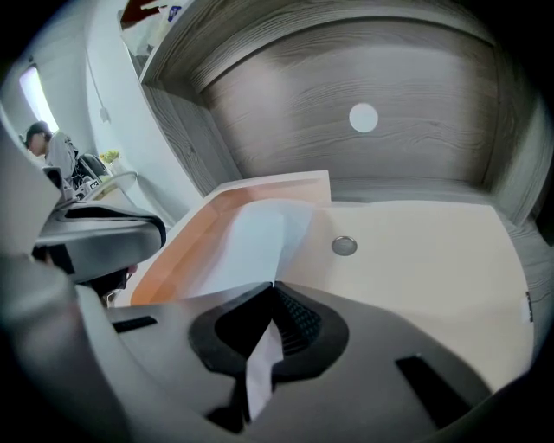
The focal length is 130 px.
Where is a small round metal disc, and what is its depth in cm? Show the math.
Pixel: (344, 247)
Opposite edges: (331, 246), (357, 246)
Apparent size = 357 − 331 = 26 px
Real size ≈ 2.9 cm
Depth = focal length × real size ÷ apparent size = 130 × 2.9 ÷ 26 = 14.5 cm
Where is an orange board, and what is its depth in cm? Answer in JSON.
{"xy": [177, 250], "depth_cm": 17.0}
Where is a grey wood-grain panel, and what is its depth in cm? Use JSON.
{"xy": [345, 155], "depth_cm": 21.6}
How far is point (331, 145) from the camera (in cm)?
21.6
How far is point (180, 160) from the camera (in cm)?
21.0
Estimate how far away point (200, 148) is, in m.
0.241
